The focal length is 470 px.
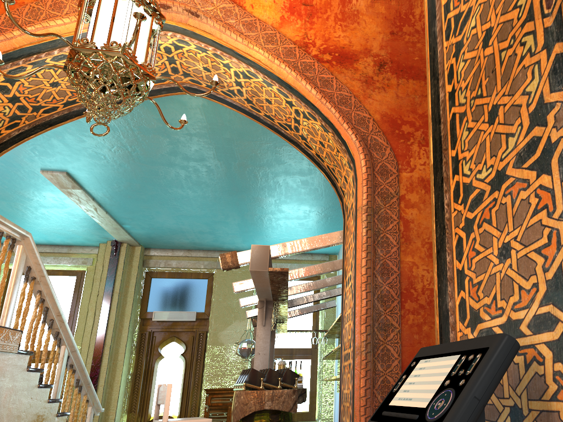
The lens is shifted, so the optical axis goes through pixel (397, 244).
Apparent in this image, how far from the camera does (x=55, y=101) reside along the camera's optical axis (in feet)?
14.6

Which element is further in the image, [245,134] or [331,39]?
[245,134]

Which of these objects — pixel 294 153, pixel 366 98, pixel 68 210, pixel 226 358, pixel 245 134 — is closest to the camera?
pixel 366 98

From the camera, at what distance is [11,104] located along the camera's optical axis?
13.8 ft

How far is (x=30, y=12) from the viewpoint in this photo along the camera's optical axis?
3.80m

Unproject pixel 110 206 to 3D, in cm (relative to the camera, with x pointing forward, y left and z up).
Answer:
(836, 508, 68)

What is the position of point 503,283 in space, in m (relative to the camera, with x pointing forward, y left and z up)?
(1.17, -0.27, -0.10)

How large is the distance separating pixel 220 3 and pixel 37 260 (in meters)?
4.04

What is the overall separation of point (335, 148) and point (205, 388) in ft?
26.2

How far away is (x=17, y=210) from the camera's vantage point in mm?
8450

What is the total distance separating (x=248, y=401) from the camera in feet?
14.8

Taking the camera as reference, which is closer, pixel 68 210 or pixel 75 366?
pixel 75 366

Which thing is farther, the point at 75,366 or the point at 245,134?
the point at 75,366

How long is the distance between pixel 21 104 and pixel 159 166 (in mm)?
2680

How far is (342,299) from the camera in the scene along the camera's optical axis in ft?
15.6

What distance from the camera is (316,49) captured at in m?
4.33

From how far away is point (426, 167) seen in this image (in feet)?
13.8

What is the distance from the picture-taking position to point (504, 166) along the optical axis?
120cm

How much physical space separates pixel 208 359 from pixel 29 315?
389 centimetres

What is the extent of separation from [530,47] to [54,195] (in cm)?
905

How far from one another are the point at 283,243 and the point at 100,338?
23.0ft

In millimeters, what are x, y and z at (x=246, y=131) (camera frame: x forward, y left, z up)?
(6040, 1932, 1465)

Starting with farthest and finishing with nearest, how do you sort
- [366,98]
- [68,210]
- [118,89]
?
1. [68,210]
2. [366,98]
3. [118,89]
